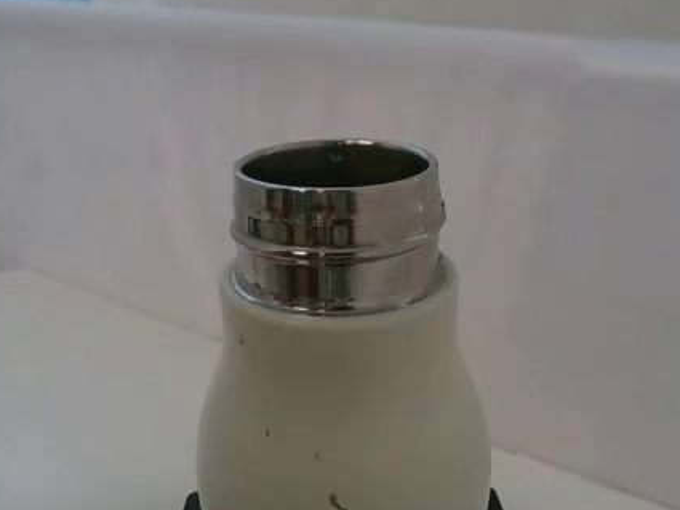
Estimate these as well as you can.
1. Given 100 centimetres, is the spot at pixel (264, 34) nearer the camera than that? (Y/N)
Y
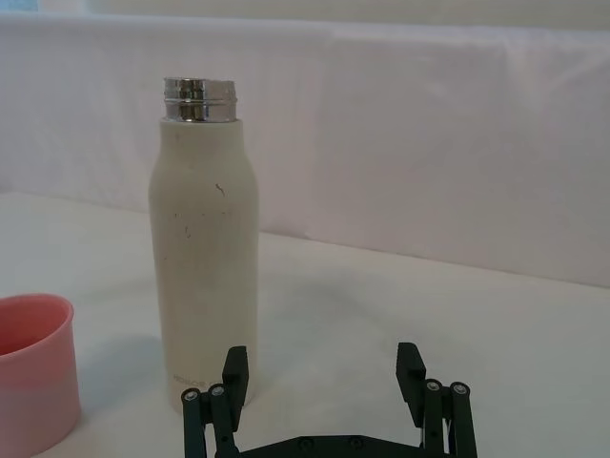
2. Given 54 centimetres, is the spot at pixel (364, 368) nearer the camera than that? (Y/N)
Y
